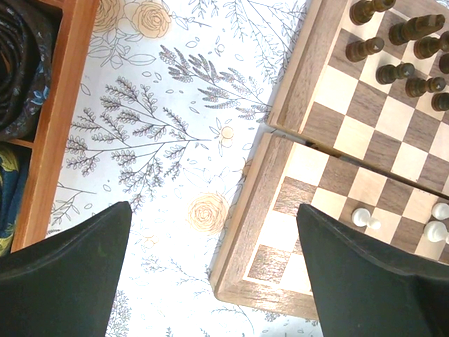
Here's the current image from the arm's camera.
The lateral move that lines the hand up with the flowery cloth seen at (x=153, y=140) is 5 centimeters left.
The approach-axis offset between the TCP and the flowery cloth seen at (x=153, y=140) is 9 centimeters.
